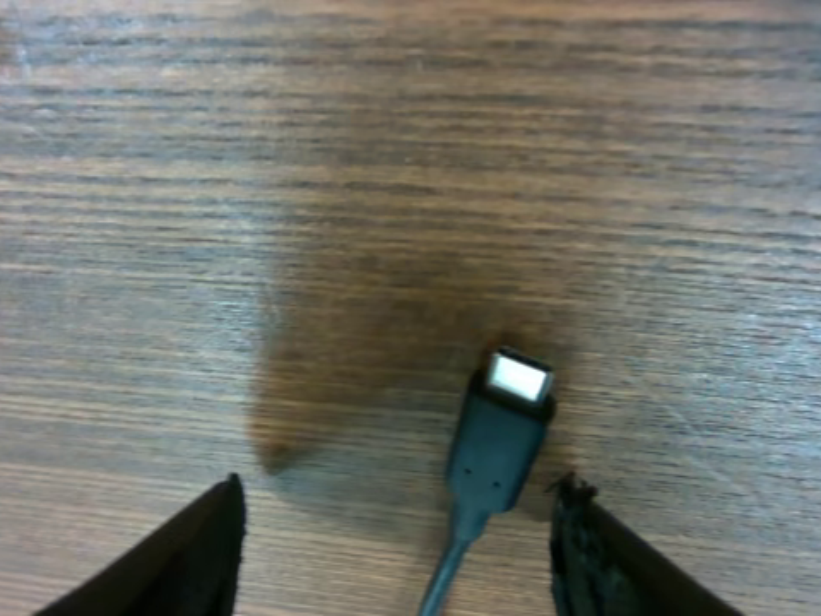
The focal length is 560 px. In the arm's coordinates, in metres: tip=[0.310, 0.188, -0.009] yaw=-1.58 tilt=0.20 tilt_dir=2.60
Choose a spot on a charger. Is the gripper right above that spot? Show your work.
Charger: at (510, 408)
Where the gripper would land: (402, 484)
Error right in the image ~ 0.016 m
Error up in the image ~ 0.025 m
Image right, in the arm's axes = (cos(yaw), sin(yaw)) = (cos(-1.58), sin(-1.58)) = (-0.009, -1.000)
Image up, in the arm's axes = (-sin(yaw), cos(yaw)) = (1.000, -0.009)
Move = error right * image right + error up * image up = 0.016 * (-0.009, -1.000) + 0.025 * (1.000, -0.009) = (0.025, -0.016) m
Goal = tip + move = (0.310, 0.188) + (0.025, -0.016) = (0.335, 0.172) m
Length of the move = sqrt(0.025**2 + (-0.016)**2) = 0.030 m
Lined up (within 0.02 m)? 0.030 >= 0.02, so no
